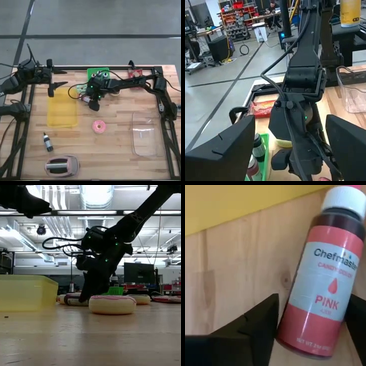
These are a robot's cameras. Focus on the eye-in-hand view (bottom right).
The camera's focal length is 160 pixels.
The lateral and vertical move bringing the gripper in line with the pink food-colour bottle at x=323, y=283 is 0 centimetres to the right and 2 centimetres up.
